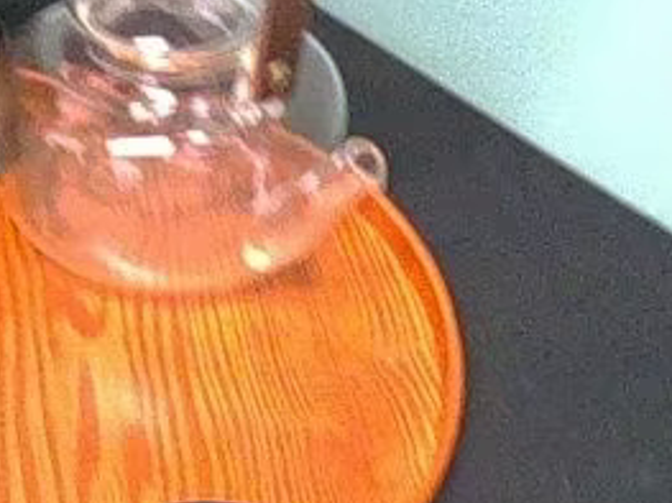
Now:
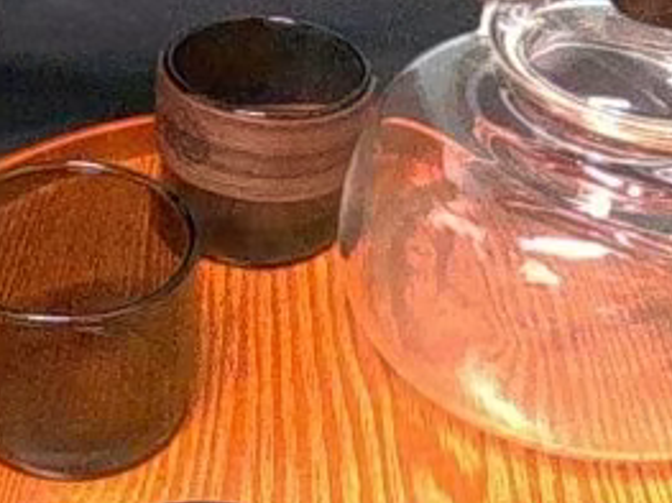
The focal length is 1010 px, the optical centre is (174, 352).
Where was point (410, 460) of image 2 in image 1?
[52, 312]
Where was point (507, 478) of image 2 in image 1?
[120, 314]
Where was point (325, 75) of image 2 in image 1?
out of view
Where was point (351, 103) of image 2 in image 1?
out of view
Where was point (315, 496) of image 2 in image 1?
out of view
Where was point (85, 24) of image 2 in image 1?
out of view
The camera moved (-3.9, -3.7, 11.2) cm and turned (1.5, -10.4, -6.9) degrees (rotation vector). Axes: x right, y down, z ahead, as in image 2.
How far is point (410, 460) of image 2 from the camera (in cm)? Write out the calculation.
Match in image 1: (52, 312)
Lens distortion: small
Without the rotation = (52, 312) rotated by (-1.5, 10.4, 6.9) degrees = (240, 335)
Disparity in x = 240 - 410 = -170 px
Pixels from centre = 240 - 174 = 66 px
Depth = (focal length * move right - pixels from centre * move ahead) / disparity = (1010 * (-3.9) - 66 * 11.2) / (-170) = (-3939 - 739.2) / (-170) = -4678.2 / (-170) = 27.5 cm
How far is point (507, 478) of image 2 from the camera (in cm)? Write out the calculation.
Match in image 1: (120, 314)
Lens distortion: small
Without the rotation = (120, 314) rotated by (-1.5, 10.4, 6.9) degrees = (307, 345)
Disparity in x = 307 - 507 = -200 px
Pixels from centre = 307 - 174 = 133 px
Depth = (focal length * move right - pixels from centre * move ahead) / disparity = (1010 * (-3.9) - 133 * 11.2) / (-200) = (-3939 - 1489.6) / (-200) = -5428.6 / (-200) = 27.1 cm
